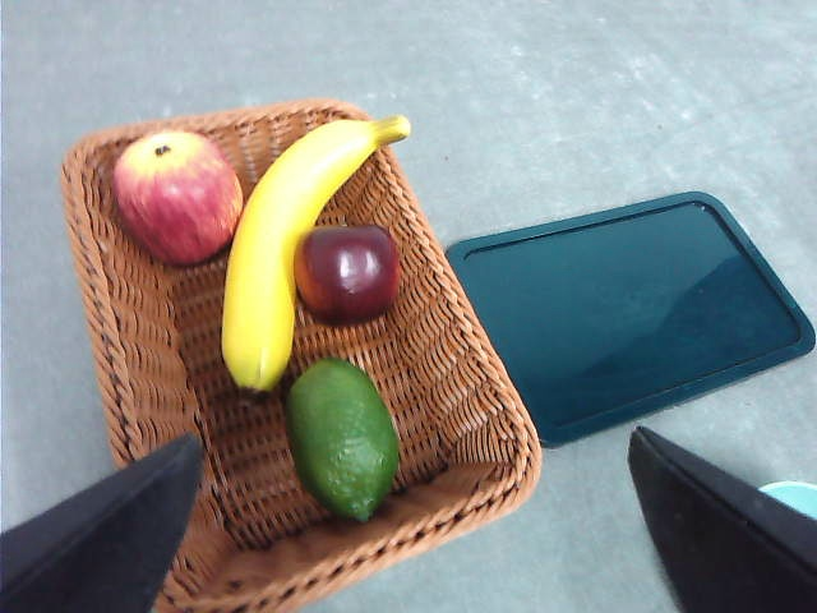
How far does the TCP still need to travel forward to reach the level of the brown wicker basket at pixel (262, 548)? Use cm. Use a full sentence.
The forward distance from the fingertips along the tool axis to the brown wicker basket is 12.9 cm.
how far ahead along the gripper direction is the red apple at pixel (176, 188)
Use cm. Use a full sentence.
To be level with the red apple at pixel (176, 188), the gripper must still advance 21.8 cm.
Relative to the hand, does the brown wicker basket fall on the left or right? Use a full sentence.
Horizontally, the brown wicker basket is offset from the gripper to the left.
